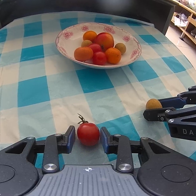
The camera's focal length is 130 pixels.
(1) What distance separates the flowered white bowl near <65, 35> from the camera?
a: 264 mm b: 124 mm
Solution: a
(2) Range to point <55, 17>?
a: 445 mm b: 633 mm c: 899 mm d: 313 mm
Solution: d
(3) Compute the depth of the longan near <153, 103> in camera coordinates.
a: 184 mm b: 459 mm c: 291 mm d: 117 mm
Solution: a
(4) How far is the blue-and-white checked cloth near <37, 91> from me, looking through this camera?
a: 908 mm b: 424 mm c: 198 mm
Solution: c
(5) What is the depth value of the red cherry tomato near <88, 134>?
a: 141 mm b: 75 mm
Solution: a
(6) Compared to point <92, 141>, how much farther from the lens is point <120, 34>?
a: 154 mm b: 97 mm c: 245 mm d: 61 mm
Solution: a
